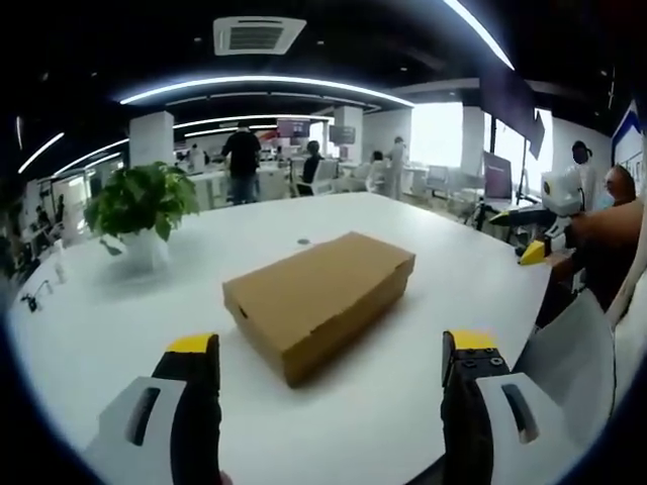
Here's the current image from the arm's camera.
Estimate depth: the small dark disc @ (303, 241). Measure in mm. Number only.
639
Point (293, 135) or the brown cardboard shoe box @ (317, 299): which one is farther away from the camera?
point (293, 135)
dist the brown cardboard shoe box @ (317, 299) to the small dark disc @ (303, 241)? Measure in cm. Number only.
38.9
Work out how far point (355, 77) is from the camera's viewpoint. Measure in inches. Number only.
150.1
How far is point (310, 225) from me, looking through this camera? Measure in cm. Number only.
76.9
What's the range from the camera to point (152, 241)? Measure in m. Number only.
0.420
